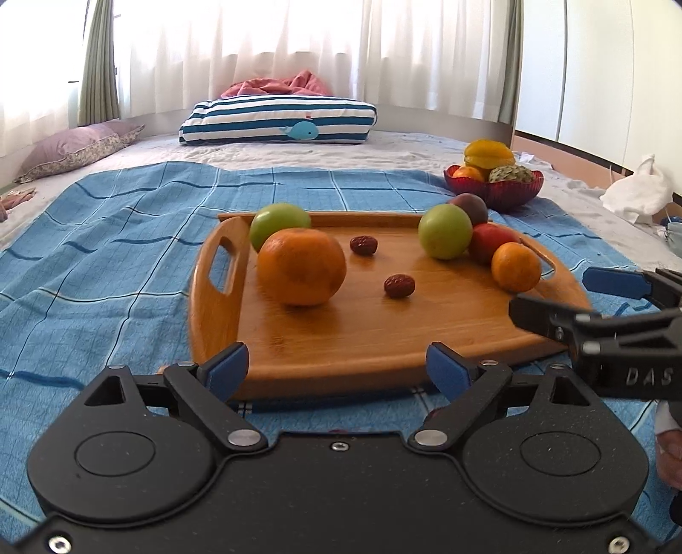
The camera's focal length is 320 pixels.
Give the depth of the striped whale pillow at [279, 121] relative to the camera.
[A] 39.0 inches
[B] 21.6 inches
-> A
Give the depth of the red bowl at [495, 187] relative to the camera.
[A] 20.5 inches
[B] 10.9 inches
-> A
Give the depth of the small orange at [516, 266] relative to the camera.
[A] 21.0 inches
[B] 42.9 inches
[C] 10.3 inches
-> C
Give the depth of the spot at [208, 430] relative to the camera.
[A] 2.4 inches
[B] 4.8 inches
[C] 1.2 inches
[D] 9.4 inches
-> A
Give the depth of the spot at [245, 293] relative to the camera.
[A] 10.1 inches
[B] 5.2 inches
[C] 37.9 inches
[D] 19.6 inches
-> A
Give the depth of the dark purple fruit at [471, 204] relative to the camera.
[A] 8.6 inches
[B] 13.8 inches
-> B
